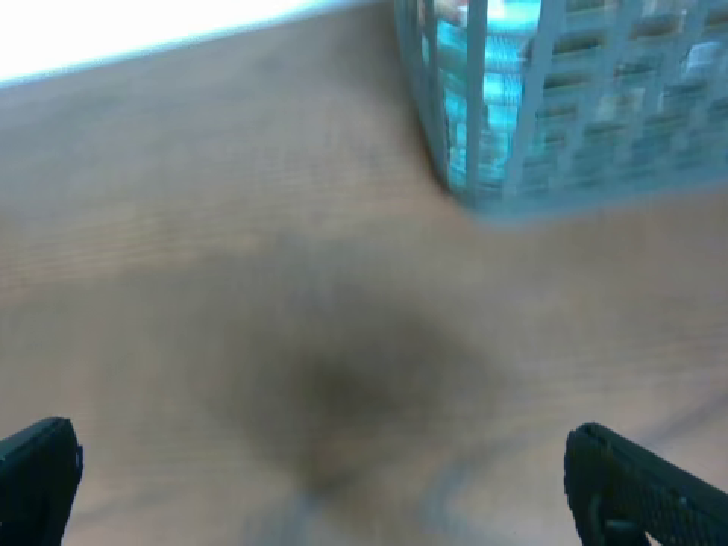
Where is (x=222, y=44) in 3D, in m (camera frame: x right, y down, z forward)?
(-0.169, -0.272, 0.572)

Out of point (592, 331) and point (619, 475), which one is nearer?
point (619, 475)

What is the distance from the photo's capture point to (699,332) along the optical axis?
337 mm

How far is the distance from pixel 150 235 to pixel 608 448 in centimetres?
41.8

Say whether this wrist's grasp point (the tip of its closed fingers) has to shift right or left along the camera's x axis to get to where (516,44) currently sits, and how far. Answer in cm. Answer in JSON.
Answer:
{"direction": "right", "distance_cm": 8.1}

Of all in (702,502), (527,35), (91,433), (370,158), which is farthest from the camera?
(370,158)

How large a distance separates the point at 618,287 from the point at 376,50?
34.6cm

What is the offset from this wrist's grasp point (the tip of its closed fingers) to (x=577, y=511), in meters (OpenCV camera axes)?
(0.049, 0.011, 0.001)

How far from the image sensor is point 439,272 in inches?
14.94

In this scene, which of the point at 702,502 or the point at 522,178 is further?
the point at 522,178

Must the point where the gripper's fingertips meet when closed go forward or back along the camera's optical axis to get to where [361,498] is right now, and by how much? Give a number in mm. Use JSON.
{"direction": "forward", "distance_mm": 205}

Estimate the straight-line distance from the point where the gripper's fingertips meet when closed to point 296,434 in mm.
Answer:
243

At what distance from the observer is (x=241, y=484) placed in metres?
0.309

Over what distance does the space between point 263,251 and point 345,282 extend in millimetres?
77

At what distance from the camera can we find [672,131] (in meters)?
0.317

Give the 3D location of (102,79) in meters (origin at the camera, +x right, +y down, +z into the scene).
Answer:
(-0.314, -0.232, 0.565)

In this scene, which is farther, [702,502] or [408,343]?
[408,343]

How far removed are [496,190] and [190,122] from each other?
33.0 cm

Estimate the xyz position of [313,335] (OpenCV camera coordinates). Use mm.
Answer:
(-38, 46, 361)

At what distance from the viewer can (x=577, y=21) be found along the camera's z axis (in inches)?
9.12

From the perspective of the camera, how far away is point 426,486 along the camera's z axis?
30.1cm

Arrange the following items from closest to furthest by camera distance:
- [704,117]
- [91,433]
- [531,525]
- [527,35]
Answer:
[527,35], [531,525], [704,117], [91,433]

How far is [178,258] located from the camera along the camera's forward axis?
1.346 feet

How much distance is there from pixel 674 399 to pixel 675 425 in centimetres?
1.6

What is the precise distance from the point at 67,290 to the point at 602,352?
0.419 metres

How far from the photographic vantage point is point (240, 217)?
1.403 ft

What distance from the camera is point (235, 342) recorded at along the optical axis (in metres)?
0.364
